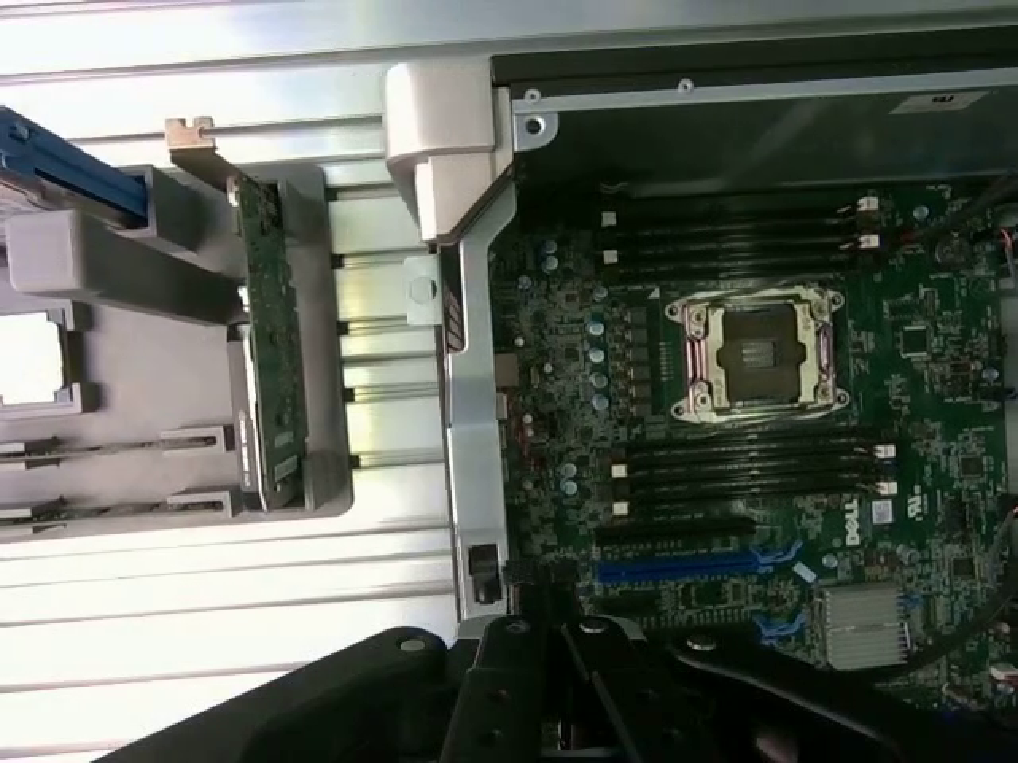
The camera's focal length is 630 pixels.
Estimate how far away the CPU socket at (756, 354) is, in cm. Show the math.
Physical size ≈ 8.3 cm
Edge pixels: (686, 359), (832, 349)
Size in pixels = √((832 - 686)² + (359 - 349)²) = 146 px
Depth = focal length × physical size / size in pixels = 630 × 8.3 / 146 = 35.8 cm
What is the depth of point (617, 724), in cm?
7.9
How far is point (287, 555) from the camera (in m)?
0.371
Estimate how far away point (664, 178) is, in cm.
32.9
